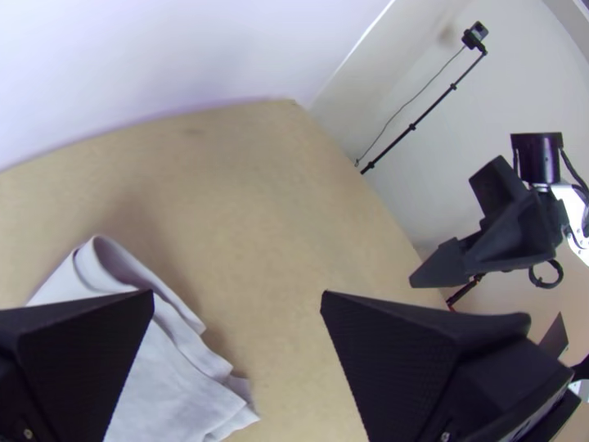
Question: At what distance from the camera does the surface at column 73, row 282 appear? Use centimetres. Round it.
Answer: roughly 20 cm

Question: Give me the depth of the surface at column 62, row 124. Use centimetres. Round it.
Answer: roughly 26 cm

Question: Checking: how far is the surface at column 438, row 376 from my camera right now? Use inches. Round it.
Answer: roughly 2 in

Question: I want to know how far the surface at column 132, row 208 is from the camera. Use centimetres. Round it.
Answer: roughly 29 cm

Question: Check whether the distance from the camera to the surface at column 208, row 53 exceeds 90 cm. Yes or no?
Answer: no

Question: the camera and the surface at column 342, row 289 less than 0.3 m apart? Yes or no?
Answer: no

